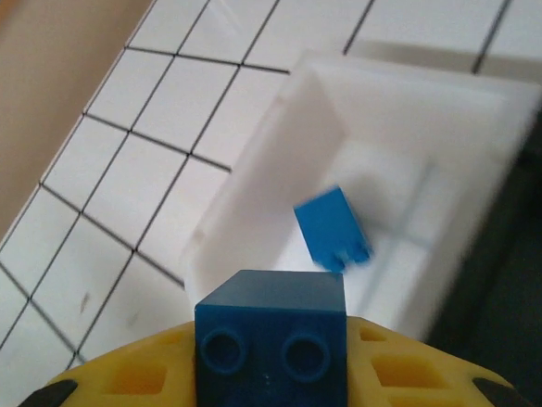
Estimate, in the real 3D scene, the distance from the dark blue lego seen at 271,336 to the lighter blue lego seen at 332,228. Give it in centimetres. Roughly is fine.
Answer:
Close to 15 centimetres.
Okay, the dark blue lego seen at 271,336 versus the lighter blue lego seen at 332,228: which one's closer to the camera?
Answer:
Pretty sure it's the dark blue lego.
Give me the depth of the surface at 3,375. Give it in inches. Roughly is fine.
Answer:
Roughly 13 inches from the viewpoint.
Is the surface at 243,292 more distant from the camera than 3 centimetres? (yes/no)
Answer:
yes
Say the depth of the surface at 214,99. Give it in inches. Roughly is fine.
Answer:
Its depth is about 14 inches.
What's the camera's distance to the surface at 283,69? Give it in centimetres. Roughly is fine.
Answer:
32 centimetres or so.
